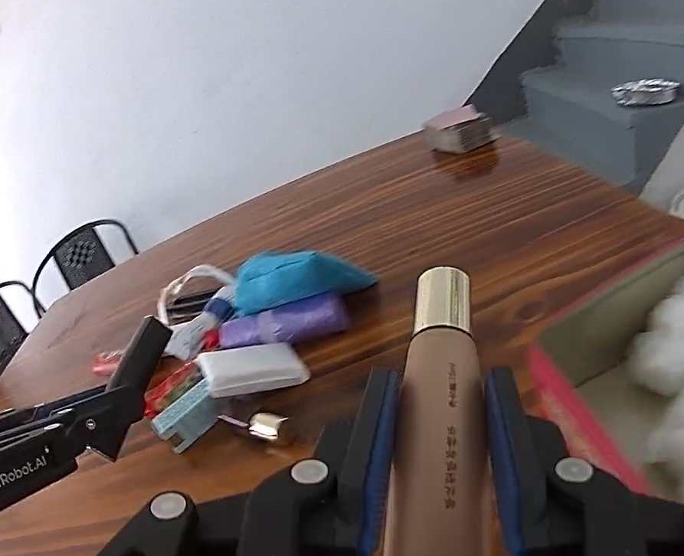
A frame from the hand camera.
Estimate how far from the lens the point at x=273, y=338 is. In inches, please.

About 15.1 in

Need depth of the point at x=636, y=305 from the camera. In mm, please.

About 210 mm

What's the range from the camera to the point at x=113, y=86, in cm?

About 186.4 cm

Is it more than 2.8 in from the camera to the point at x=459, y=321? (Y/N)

Y

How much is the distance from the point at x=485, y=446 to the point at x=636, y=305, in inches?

About 6.4 in

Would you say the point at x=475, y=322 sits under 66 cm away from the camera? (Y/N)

Y

